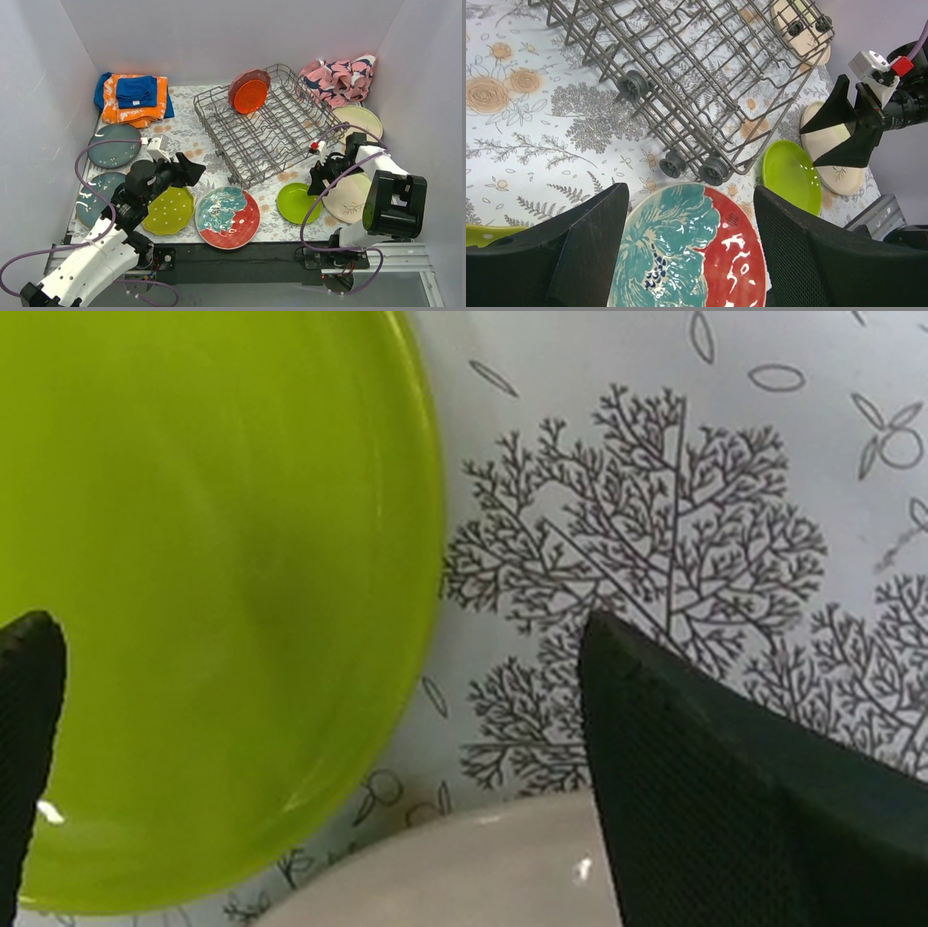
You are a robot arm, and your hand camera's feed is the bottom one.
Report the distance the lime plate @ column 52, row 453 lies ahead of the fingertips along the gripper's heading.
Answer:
5.1 cm.
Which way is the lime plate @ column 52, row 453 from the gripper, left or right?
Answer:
Left.
